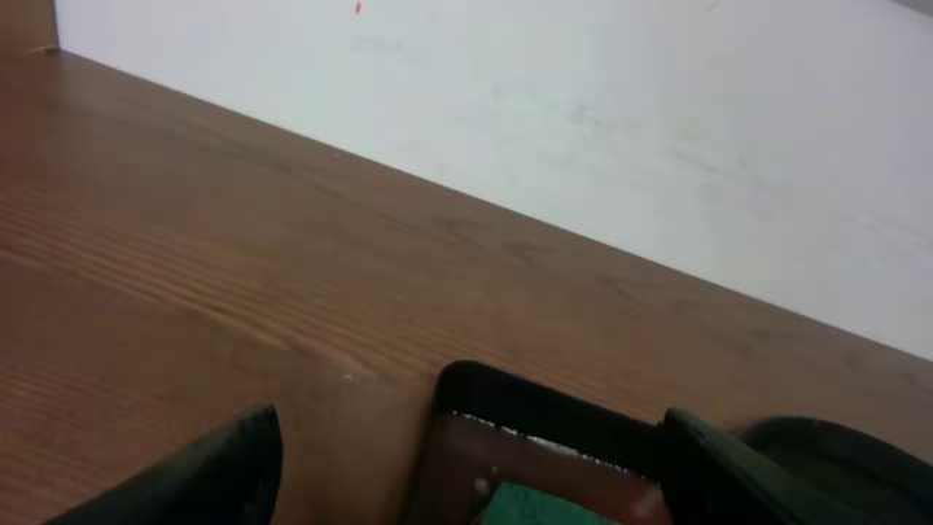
The estimated depth of the rectangular dark red-brown tray at column 583, row 439 from the camera is 313 millimetres.
The TCP must translate sideways to align with the rectangular dark red-brown tray at column 583, row 439, by 76 millimetres to the right.
To aim directly at the rectangular dark red-brown tray at column 583, row 439, the end effector must shift, in its own camera frame, down.
